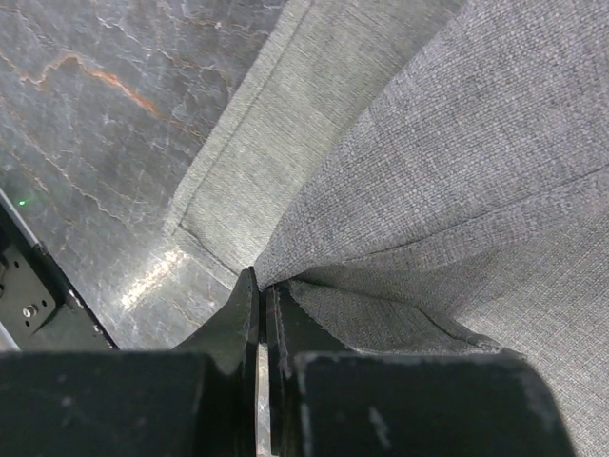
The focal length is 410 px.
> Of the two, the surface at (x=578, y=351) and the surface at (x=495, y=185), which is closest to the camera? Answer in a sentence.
Between the surface at (x=495, y=185) and the surface at (x=578, y=351), the nearer to the camera turns out to be the surface at (x=495, y=185).
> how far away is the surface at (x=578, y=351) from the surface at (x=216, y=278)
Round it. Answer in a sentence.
The surface at (x=578, y=351) lies at a distance from the surface at (x=216, y=278) of about 0.19 metres.
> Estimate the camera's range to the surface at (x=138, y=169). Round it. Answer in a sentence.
From the look of it, the surface at (x=138, y=169) is 0.25 metres from the camera.
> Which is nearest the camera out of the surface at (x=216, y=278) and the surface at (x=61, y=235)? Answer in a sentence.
Of the surface at (x=216, y=278) and the surface at (x=61, y=235), the lower depth value goes to the surface at (x=216, y=278).
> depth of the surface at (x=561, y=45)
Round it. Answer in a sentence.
The surface at (x=561, y=45) has a depth from the camera of 0.11 metres.
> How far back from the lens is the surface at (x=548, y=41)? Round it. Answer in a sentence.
In this image, the depth of the surface at (x=548, y=41) is roughly 0.11 metres.
